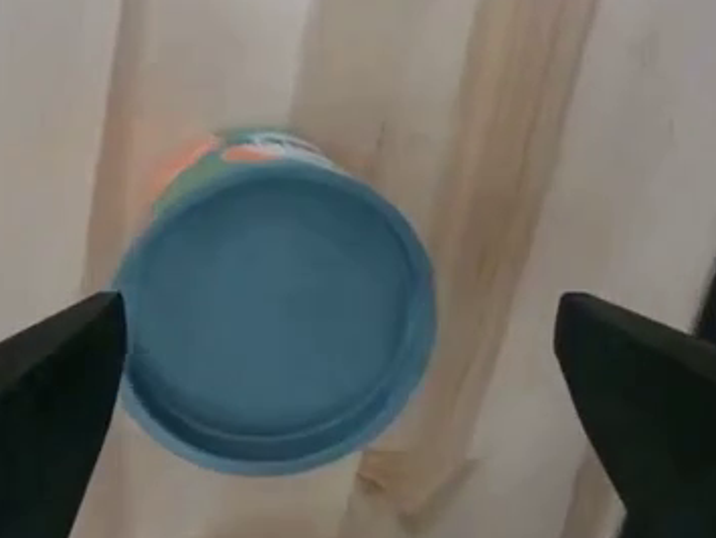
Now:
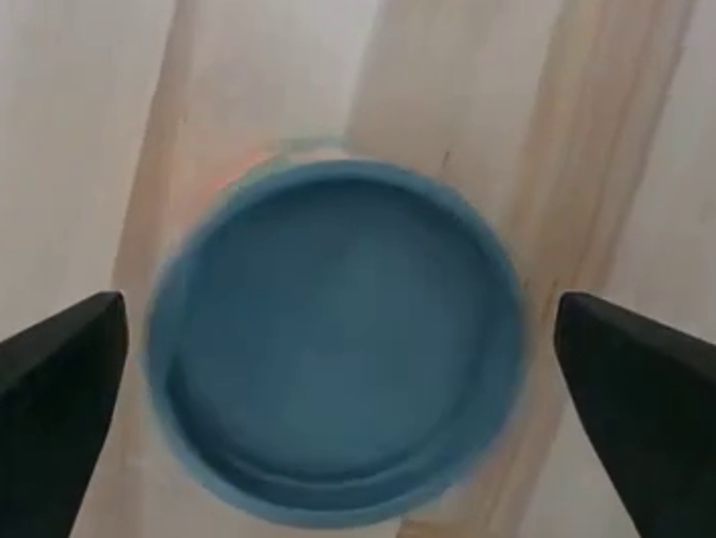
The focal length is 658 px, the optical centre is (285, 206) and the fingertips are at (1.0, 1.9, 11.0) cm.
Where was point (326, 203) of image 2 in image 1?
[262, 199]
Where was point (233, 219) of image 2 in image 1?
[179, 217]
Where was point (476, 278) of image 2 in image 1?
[393, 255]
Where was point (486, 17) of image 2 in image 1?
out of view
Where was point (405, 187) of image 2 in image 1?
[330, 184]
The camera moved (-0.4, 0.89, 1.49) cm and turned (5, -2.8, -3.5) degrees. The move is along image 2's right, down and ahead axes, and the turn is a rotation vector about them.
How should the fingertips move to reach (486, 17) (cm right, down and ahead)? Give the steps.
In image 1: out of view, so can't triangulate
Estimated depth ~ 16.8 cm
Right of the camera = (x - centre x) * depth / focal length = (486 - 285) * 16.8 / 658 = 5.1 cm
Down from the camera = (y - centre y) * depth / focal length = (17 - 206) * 16.8 / 658 = -4.8 cm
From the fingertips = (right, down, depth) - fingertips = (5.1, -4.8, 16.8) - (1.0, 1.9, 11.0) = (4.1, -6.7, 5.8) cm
Between the fingers? no
